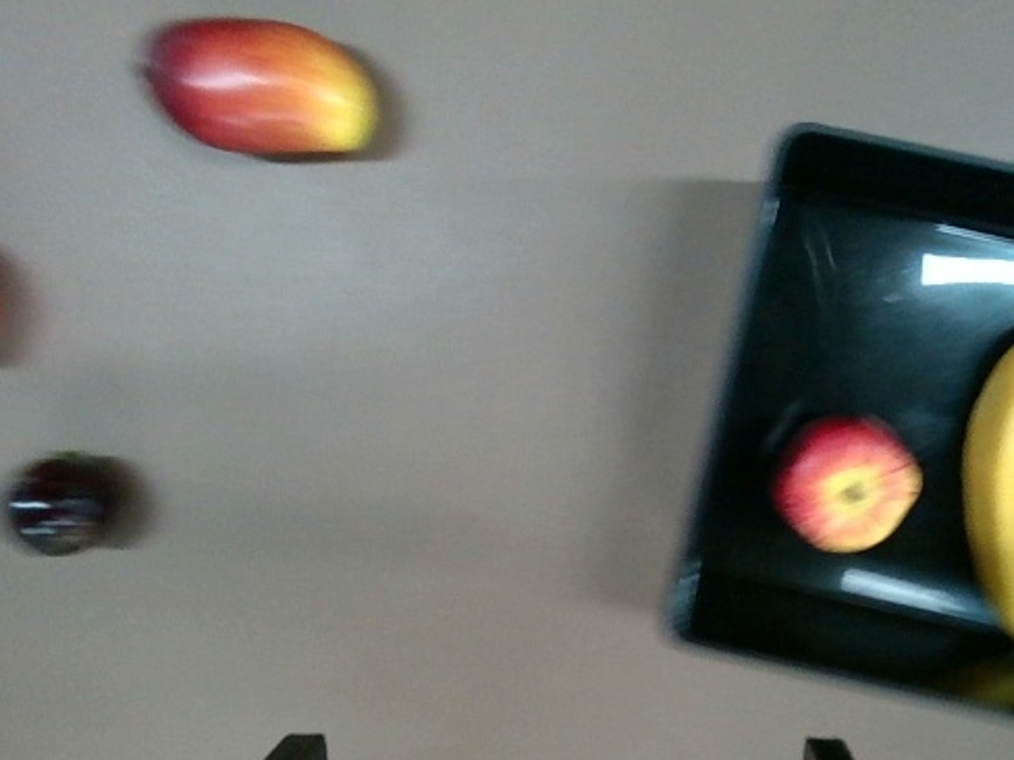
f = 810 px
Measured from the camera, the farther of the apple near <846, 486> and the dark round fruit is the dark round fruit.
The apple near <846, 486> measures 6.8 cm across.
